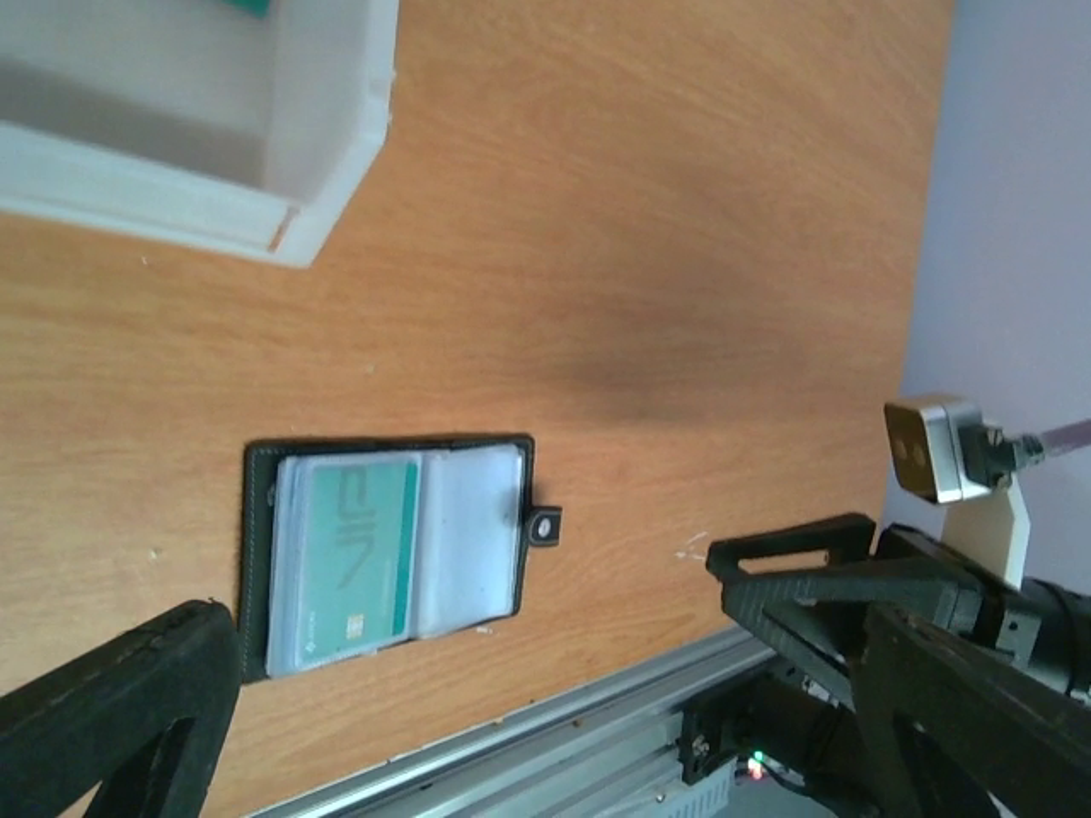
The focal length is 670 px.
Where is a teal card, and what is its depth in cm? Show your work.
Pixel: (358, 503)
Endpoints: (356, 651), (360, 462)
Span in pixels = √((360 − 356)² + (651 − 462)²) = 189 px
Real span ≈ 8.9 cm
Depth = focal length × real span ÷ span in pixels = 670 × 8.9 ÷ 189 = 31.6 cm
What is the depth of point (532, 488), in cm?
38.3
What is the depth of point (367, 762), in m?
0.333
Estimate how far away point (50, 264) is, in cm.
22.1
